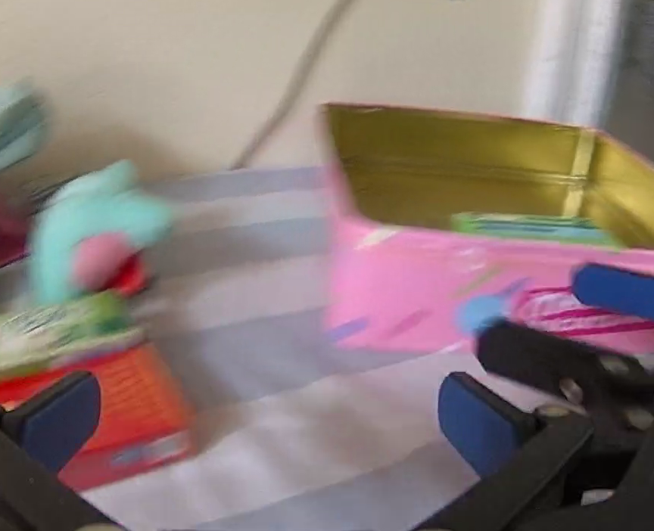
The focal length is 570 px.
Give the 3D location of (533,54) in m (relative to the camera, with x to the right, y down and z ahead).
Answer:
(0.276, -0.271, 0.669)

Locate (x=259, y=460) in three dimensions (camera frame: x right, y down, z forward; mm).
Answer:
(-27, 82, 225)

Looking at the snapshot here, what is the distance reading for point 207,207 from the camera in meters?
0.449

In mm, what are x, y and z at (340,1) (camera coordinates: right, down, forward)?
(17, -253, 502)

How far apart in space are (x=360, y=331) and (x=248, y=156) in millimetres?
298

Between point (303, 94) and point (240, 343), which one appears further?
point (303, 94)

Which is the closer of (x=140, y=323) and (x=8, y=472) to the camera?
(x=8, y=472)

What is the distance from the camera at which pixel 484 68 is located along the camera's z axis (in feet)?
2.098

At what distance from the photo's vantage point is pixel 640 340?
0.278 metres

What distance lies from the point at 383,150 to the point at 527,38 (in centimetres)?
29.3

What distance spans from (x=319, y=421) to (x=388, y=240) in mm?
89

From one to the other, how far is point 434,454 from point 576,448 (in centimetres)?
16.2

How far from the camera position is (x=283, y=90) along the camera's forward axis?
0.519 m

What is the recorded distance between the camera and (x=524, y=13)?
2.071 ft

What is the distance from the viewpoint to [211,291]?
0.333 m

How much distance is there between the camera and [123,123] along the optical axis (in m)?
0.454

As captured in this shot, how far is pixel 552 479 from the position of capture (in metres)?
0.076

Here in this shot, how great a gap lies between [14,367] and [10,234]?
0.486 feet

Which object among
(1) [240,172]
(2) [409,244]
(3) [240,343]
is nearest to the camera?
(2) [409,244]

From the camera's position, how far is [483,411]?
116 millimetres

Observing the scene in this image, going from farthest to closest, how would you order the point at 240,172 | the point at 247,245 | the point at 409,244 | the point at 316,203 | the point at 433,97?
the point at 433,97
the point at 240,172
the point at 316,203
the point at 247,245
the point at 409,244

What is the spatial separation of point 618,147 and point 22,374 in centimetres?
52.9

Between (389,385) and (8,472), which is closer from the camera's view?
(8,472)
